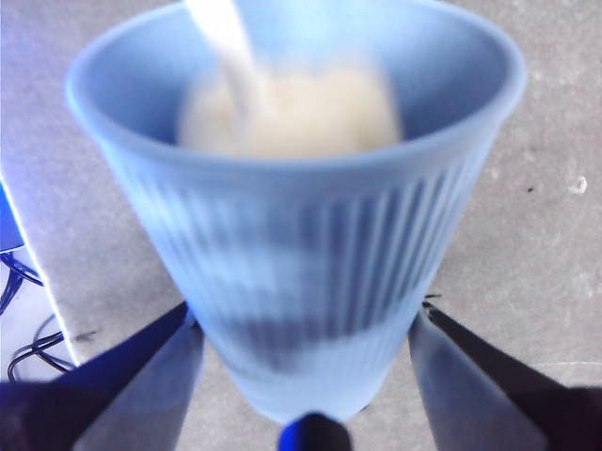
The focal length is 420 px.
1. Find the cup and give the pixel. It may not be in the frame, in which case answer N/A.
(x=301, y=255)
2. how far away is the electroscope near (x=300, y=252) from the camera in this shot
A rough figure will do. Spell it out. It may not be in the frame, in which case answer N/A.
N/A
